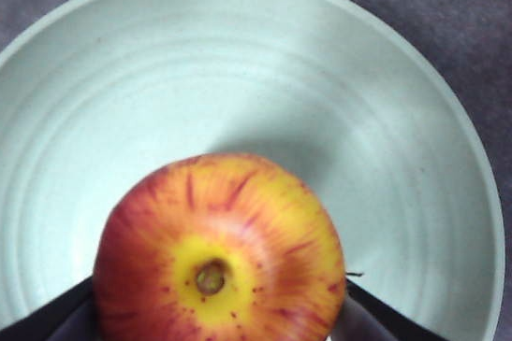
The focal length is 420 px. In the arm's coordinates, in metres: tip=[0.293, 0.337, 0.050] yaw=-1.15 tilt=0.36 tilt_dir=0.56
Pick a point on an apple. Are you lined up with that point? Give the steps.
Apple: at (217, 277)
Where the gripper would land: (219, 281)
Offset right in the image ≈ 0.001 m
Offset up in the image ≈ 0.008 m
Image right, in the arm's axes = (cos(yaw), sin(yaw)) = (cos(-1.15), sin(-1.15)) = (0.408, -0.913)
Image up, in the arm's axes = (-sin(yaw), cos(yaw)) = (0.913, 0.408)
Move = offset right × image right + offset up × image up = 0.001 × (0.408, -0.913) + 0.008 × (0.913, 0.408) = (0.008, 0.002) m
Goal = tip + move = (0.293, 0.337) + (0.008, 0.002) = (0.301, 0.339) m
Length of the move = √(0.008² + 0.002²) = 0.008 m
Lined up (within 0.02 m)? 0.008 < 0.02, so yes
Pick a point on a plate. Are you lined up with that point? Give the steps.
Plate: at (35, 118)
Where the gripper would land: (219, 281)
Offset right in the image ≈ -0.070 m
Offset up in the image ≈ 0.055 m
Image right, in the arm's axes = (cos(yaw), sin(yaw)) = (cos(-1.15), sin(-1.15)) = (0.408, -0.913)
Image up, in the arm's axes = (-sin(yaw), cos(yaw)) = (0.913, 0.408)
Move = offset right × image right + offset up × image up = -0.070 × (0.408, -0.913) + 0.055 × (0.913, 0.408) = (0.022, 0.086) m
Goal = tip + move = (0.293, 0.337) + (0.022, 0.086) = (0.315, 0.423) m
Length of the move = √(0.022² + 0.086²) = 0.089 m
Lined up (within 0.02 m)? 0.089 ≥ 0.02, so no
